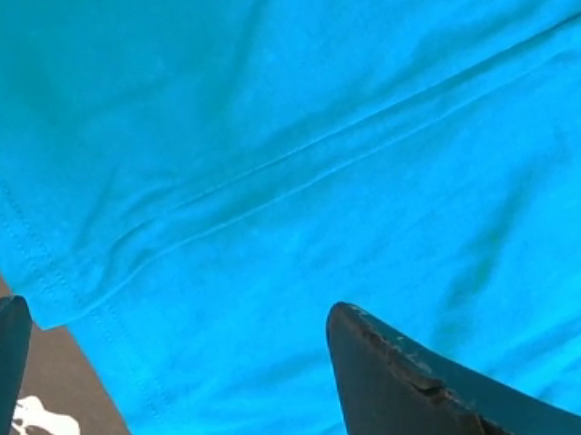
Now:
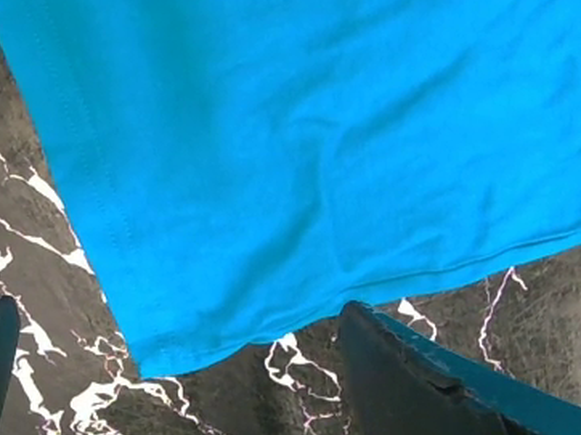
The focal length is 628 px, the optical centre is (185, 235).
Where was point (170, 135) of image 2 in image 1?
[248, 425]
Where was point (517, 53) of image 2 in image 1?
[574, 335]
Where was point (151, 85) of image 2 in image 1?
[226, 392]
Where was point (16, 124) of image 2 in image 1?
[111, 426]
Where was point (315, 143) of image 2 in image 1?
hidden
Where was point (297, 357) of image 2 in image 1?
out of view
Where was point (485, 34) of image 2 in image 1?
[540, 324]
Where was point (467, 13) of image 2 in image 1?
[521, 310]
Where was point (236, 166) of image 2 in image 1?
out of view
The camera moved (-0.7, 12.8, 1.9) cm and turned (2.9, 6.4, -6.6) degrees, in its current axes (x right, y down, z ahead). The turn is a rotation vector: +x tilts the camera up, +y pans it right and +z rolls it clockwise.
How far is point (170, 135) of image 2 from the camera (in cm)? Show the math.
Same point in image 1: (248, 425)
Lens distortion: small
Without the rotation = (248, 425) rotated by (-2.9, -6.4, 6.6) degrees = (154, 462)
Shift in y = 462 - 135 = 327 px
Pixels from centre = 462 - 235 = 227 px
Depth = (focal length * move down - pixels from centre * move ahead) / shift = (628 * 12.8 - 227 * 1.9) / 327 = (8038.4 - 431.3) / 327 = 7607.1 / 327 = 23.3 cm
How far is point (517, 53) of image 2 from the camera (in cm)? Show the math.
Same point in image 1: (574, 335)
Lens distortion: small
Without the rotation = (574, 335) rotated by (-2.9, -6.4, 6.6) degrees = (472, 399)
Shift in y = 399 - 53 = 346 px
Pixels from centre = 399 - 235 = 164 px
Depth = (focal length * move down - pixels from centre * move ahead) / shift = (628 * 12.8 - 164 * 1.9) / 346 = (8038.4 - 311.6) / 346 = 7726.8 / 346 = 22.3 cm
